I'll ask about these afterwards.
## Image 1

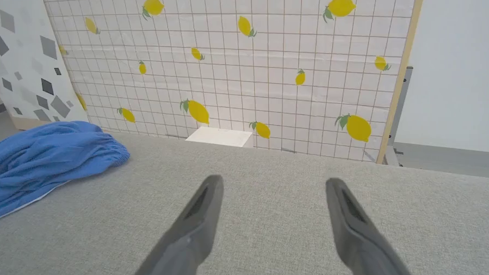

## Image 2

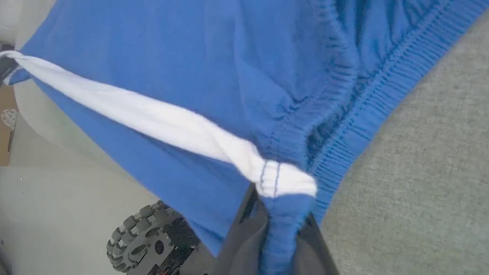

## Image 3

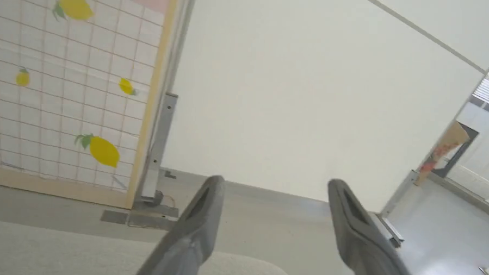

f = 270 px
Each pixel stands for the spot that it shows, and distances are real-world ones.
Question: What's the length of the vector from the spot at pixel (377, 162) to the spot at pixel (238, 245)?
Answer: 748 mm

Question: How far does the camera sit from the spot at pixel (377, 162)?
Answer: 1204 mm

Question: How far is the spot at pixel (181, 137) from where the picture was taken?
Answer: 997 mm

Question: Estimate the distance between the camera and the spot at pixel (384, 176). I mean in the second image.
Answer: 110 mm

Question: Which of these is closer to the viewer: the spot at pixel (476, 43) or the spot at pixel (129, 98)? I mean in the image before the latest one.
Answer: the spot at pixel (476, 43)

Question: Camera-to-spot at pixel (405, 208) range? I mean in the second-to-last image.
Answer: 106 mm

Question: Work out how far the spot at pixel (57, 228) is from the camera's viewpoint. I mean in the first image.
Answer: 309 mm

